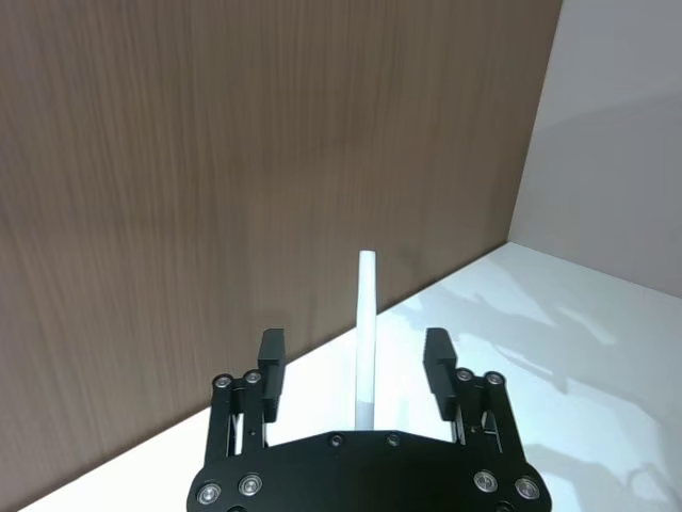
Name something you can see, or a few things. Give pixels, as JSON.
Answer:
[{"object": "straw", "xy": [364, 319]}]

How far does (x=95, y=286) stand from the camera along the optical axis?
0.26 meters

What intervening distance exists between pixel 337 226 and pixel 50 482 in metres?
0.29

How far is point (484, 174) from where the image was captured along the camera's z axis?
0.59 meters

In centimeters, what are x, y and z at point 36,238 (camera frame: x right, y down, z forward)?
(-16.4, -1.1, 22.4)

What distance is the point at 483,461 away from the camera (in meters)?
0.11

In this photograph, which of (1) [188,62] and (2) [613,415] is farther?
(2) [613,415]

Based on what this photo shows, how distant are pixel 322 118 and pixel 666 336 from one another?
518 millimetres

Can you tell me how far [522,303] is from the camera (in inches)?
22.30

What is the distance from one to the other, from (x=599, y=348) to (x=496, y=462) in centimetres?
45.7

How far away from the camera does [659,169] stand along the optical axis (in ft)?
1.93

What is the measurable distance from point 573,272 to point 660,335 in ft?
0.55

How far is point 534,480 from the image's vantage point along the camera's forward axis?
10.8 cm

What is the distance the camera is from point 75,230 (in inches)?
9.32

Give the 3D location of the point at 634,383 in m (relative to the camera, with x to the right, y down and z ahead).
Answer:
(0.306, 0.130, 0.431)

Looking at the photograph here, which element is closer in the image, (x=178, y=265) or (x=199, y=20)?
(x=199, y=20)

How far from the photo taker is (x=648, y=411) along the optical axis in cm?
39.4

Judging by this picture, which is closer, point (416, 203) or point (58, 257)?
point (58, 257)
